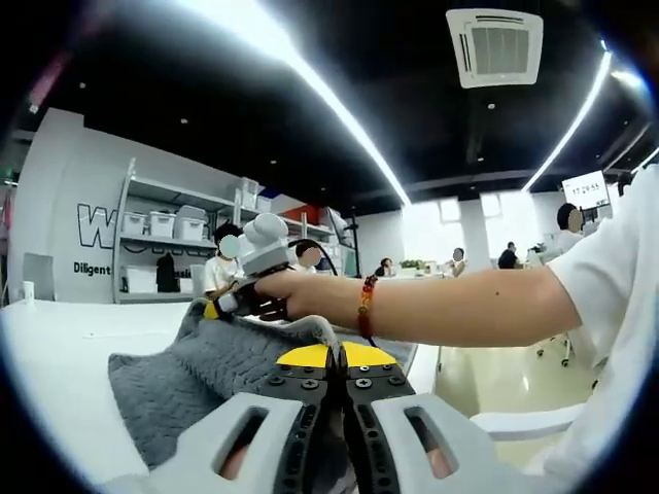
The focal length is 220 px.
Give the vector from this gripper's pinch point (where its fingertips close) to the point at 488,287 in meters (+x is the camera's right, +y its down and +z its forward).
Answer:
(0.156, -0.010, 0.048)

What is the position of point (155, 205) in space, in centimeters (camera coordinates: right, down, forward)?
(-220.0, -51.2, 201.0)

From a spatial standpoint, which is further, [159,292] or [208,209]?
[208,209]

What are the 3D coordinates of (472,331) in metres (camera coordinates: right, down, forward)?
(0.134, 0.083, 0.168)

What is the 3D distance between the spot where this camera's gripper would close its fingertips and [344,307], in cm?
10.6

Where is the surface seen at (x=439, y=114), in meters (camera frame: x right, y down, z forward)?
(1.468, -1.825, 2.355)

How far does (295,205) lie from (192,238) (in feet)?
10.422

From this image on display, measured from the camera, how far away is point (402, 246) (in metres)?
5.506

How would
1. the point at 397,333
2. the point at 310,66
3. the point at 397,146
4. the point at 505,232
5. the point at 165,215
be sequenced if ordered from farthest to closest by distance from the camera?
the point at 505,232, the point at 397,146, the point at 165,215, the point at 310,66, the point at 397,333

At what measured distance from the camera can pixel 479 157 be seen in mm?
3324

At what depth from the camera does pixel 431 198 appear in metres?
5.288

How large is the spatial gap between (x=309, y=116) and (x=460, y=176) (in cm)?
372.5

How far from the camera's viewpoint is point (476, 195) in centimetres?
481.8

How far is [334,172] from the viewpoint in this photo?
3.967m

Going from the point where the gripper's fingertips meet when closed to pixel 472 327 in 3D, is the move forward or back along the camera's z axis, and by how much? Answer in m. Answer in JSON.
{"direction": "forward", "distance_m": 0.043}

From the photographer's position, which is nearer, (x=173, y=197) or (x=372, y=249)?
(x=173, y=197)

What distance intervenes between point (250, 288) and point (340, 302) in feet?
0.392

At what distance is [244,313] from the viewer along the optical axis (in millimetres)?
282

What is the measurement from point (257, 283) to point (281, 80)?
2369mm

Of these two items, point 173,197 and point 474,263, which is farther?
point 474,263

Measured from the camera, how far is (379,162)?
126.48 inches

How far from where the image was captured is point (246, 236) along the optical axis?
277 mm

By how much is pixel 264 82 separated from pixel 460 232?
17.495 feet

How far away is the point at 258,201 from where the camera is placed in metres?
3.105

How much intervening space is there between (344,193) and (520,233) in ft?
15.727

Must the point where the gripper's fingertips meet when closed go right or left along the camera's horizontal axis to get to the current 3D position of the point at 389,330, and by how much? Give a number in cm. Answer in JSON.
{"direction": "right", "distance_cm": 6.1}

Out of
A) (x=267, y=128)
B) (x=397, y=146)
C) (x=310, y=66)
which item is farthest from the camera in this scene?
(x=397, y=146)
